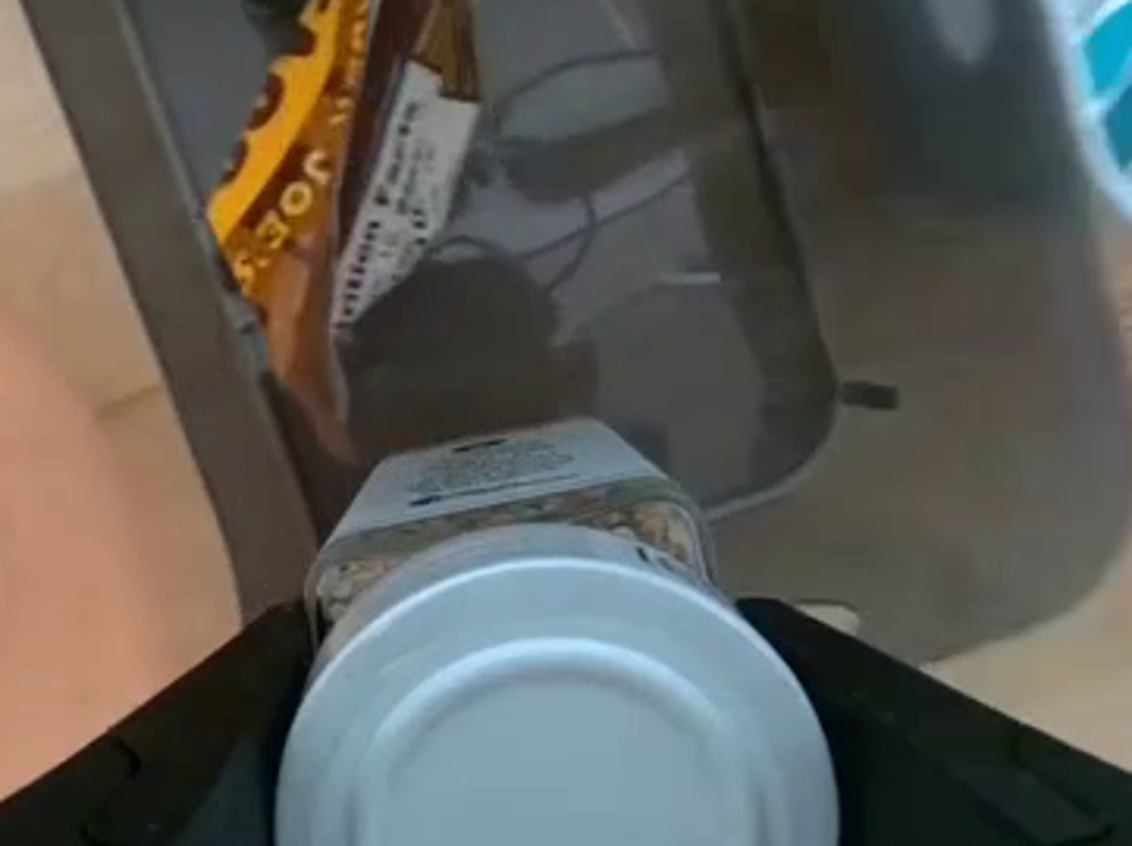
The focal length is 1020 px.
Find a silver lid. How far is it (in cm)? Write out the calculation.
Pixel: (544, 747)
Opposite edges: (283, 769), (826, 769)
Span in the image = 826 - 283 = 543 px
Actual span: about 4.0 cm
Distance from the camera = focal length * actual span / span in the image = 1020 * 4.0 / 543 = 7.5 cm
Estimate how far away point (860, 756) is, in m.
0.078
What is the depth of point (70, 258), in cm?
21.9
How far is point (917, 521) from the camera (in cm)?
23.5
